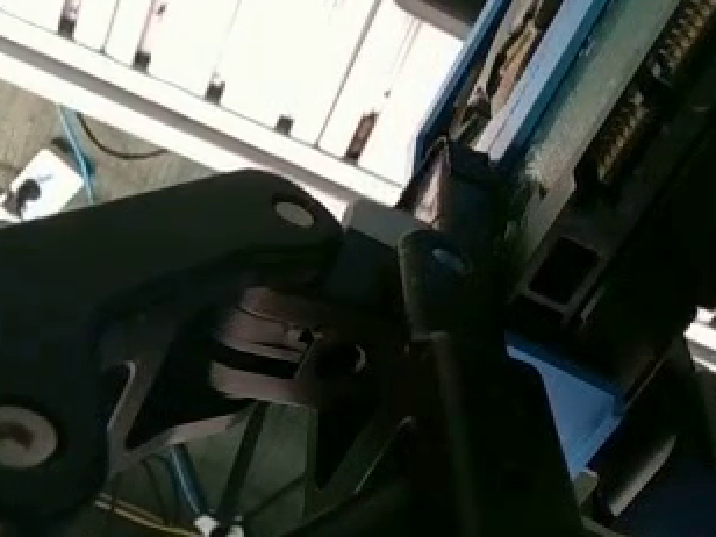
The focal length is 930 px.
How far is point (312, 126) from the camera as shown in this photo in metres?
0.512

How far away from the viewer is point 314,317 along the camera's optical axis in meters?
0.108

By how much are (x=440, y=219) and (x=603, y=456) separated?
0.041 m

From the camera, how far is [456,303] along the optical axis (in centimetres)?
10.7

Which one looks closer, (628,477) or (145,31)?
(628,477)

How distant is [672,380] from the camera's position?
0.123m

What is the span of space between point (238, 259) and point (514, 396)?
3.3 centimetres

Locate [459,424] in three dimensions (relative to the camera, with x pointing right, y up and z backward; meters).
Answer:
(0.009, -0.014, -0.085)

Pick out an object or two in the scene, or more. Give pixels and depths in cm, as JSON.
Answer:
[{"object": "disk", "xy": [672, 5], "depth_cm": 10.3}]

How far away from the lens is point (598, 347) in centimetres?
11.5

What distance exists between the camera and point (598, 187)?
10.8 cm

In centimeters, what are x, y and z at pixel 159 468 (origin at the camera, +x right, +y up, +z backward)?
(-35.4, -36.3, -171.7)

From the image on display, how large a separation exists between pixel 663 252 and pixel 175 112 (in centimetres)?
44.4

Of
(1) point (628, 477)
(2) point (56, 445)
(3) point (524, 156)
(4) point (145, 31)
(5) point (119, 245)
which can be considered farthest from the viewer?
(4) point (145, 31)

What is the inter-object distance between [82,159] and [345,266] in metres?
1.430

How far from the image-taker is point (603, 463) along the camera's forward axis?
12.7cm

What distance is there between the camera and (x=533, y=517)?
7.8 cm

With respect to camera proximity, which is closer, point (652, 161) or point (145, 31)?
point (652, 161)
